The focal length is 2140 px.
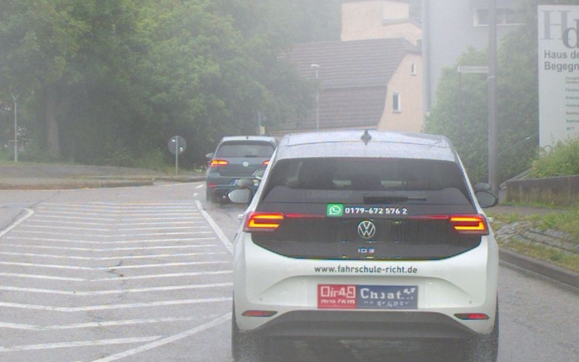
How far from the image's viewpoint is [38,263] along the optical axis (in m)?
24.1

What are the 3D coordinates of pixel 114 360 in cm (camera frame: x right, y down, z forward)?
(-117, 120, 1433)

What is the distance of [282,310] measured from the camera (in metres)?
13.3

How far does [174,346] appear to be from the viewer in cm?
1519

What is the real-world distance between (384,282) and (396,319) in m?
0.24

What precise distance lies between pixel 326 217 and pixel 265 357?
945mm

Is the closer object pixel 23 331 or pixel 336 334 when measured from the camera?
pixel 336 334

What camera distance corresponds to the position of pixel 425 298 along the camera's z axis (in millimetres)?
13174

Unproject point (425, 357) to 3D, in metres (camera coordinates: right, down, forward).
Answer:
(0.84, 1.08, 13.21)

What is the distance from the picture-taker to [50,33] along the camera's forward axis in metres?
68.8

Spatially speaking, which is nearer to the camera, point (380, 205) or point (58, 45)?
point (380, 205)

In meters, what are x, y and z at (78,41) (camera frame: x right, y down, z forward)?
(-6.99, -4.60, 70.66)

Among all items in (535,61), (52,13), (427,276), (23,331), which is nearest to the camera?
(427,276)

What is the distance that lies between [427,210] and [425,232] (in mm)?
137

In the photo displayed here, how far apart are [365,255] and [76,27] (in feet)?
194

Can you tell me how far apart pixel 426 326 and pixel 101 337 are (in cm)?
346

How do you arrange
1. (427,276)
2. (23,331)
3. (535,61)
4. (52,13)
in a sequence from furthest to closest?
(52,13) → (535,61) → (23,331) → (427,276)

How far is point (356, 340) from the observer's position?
43.5 ft

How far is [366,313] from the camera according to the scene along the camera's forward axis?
43.2 ft

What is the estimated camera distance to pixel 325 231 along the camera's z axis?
1339 centimetres

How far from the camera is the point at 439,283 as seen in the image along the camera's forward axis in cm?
1323

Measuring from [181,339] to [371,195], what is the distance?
2920 mm

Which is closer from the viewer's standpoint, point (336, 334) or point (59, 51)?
point (336, 334)
